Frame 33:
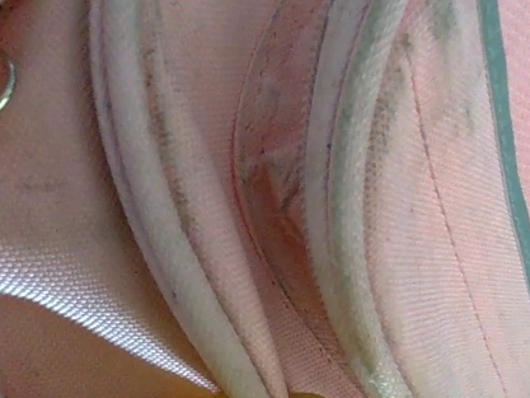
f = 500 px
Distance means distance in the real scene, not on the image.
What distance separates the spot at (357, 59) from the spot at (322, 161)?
I'd say 20 mm.
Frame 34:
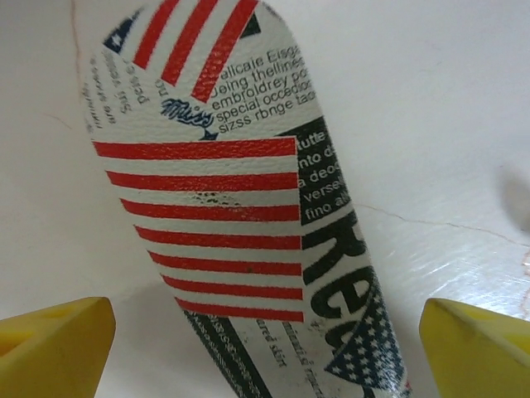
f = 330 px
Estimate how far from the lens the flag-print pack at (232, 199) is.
Looks like 79 mm.
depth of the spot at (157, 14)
I'd say 69 mm.
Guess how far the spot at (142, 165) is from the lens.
The depth is 80 mm.
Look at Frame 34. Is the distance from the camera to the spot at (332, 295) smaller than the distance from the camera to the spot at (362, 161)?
Yes.
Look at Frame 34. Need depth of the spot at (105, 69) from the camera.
Estimated at 74 mm.
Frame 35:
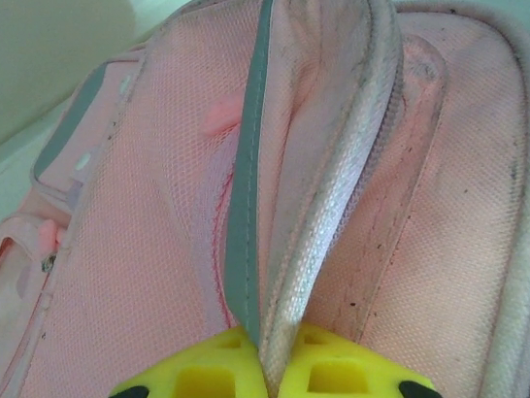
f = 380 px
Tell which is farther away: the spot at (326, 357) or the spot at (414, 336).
The spot at (414, 336) is deeper.
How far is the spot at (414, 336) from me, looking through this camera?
I'd say 92 mm.
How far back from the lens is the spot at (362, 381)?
The camera is 67 mm from the spot at (362, 381).
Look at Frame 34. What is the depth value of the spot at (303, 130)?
It's roughly 73 mm from the lens.
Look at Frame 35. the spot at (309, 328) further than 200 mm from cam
No.
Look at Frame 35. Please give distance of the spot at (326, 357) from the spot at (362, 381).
roughly 8 mm
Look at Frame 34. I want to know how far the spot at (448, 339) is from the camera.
The depth is 81 mm.
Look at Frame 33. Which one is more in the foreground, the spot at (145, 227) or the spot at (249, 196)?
The spot at (145, 227) is closer.
